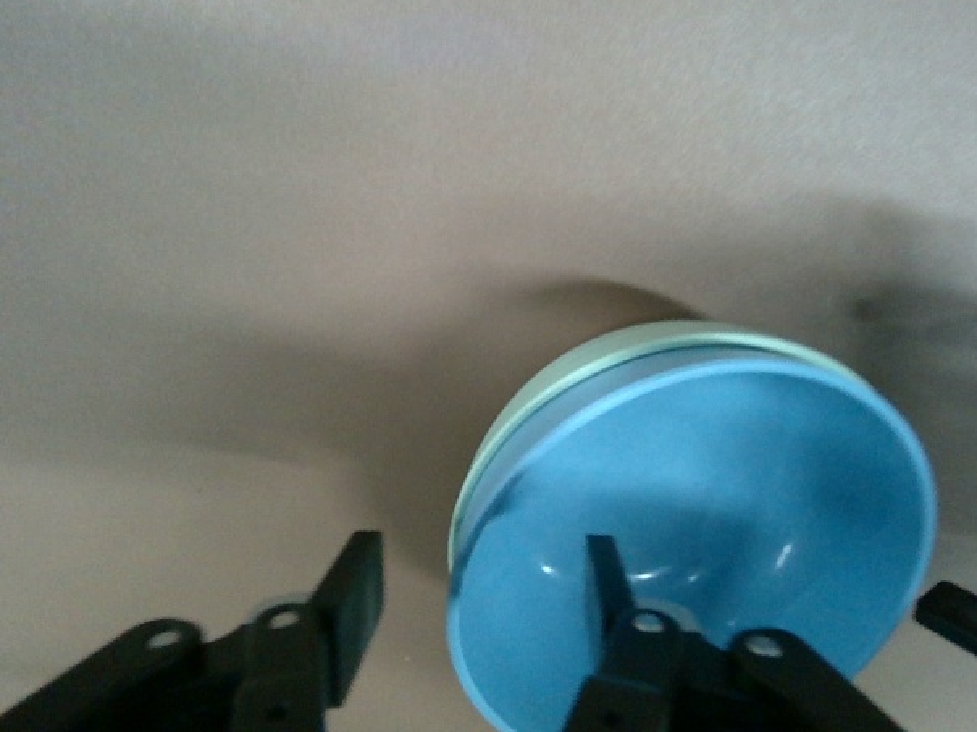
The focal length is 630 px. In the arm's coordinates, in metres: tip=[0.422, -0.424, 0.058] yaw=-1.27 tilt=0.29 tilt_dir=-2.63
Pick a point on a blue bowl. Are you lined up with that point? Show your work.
Blue bowl: pixel (763, 493)
Spot straight below the gripper: (482, 544)
Offset right in the image ~ 0.092 m
Offset up in the image ~ -0.001 m
Image right, in the arm's axes = (cos(yaw), sin(yaw)) = (cos(-1.27), sin(-1.27)) = (0.296, -0.955)
Image up, in the arm's axes = (-sin(yaw), cos(yaw)) = (0.955, 0.296)
Move = offset right * image right + offset up * image up = 0.092 * (0.296, -0.955) + (-0.001) * (0.955, 0.296) = (0.026, -0.088) m
Goal = tip + move = (0.422, -0.424) + (0.026, -0.088) = (0.448, -0.512) m
Length of the move = sqrt(0.026**2 + (-0.088)**2) = 0.092 m
Lined up (within 0.02 m)? 0.092 >= 0.02, so no
